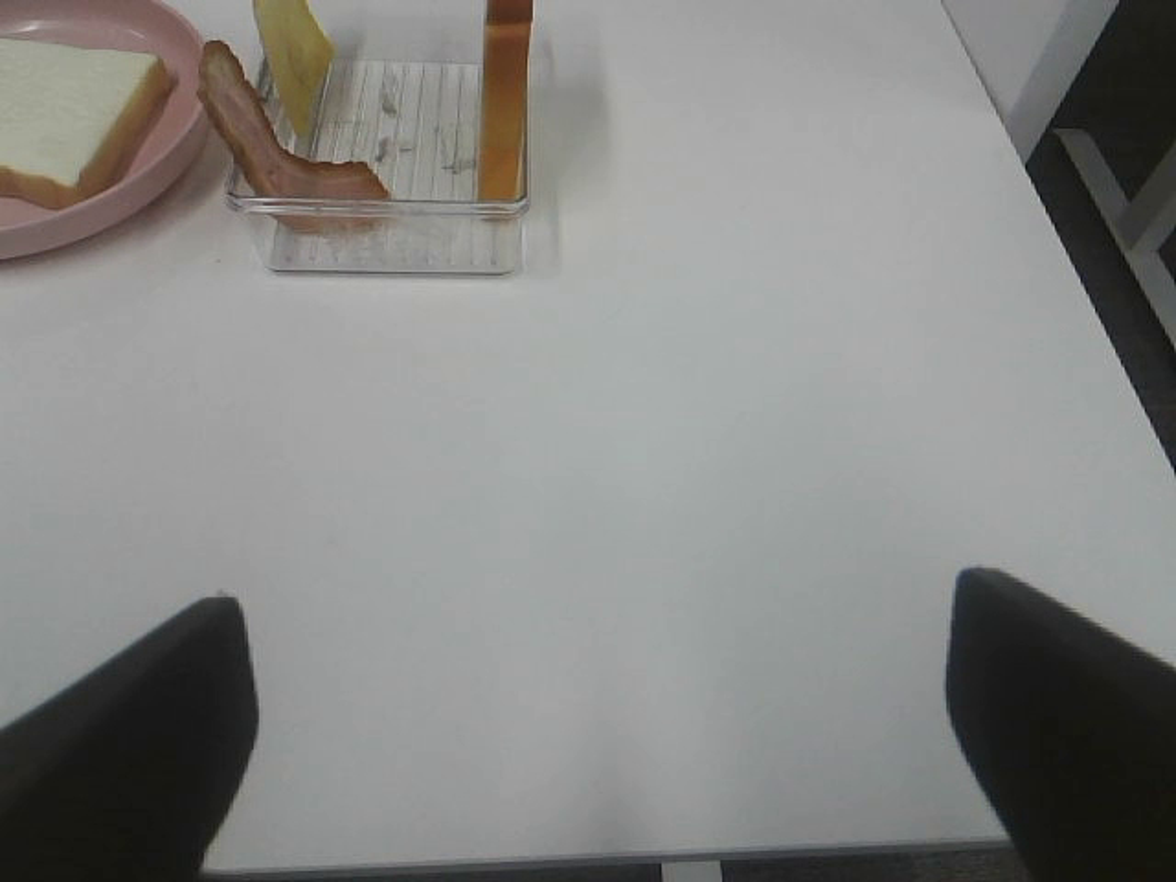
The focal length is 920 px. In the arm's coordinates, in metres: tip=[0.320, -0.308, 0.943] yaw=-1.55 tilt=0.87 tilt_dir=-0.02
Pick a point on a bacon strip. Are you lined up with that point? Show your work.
Bacon strip: at (276, 173)
Where the gripper would land, going straight down: (534, 814)
Offset right in the image ≈ -0.127 m
Offset up in the image ≈ 0.274 m
Image right, in the arm's axes = (cos(yaw), sin(yaw)) = (cos(-1.55), sin(-1.55)) = (0.021, -1.000)
Image up, in the arm's axes = (-sin(yaw), cos(yaw)) = (1.000, 0.021)
Move = offset right × image right + offset up × image up = -0.127 × (0.021, -1.000) + 0.274 × (1.000, 0.021) = (0.271, 0.133) m
New position = tip + move = (0.320, -0.308) + (0.271, 0.133) = (0.591, -0.175) m
Distance to move = √(0.271² + 0.133²) = 0.302 m
Lined up (within 0.02 m)? 0.302 ≥ 0.02, so no
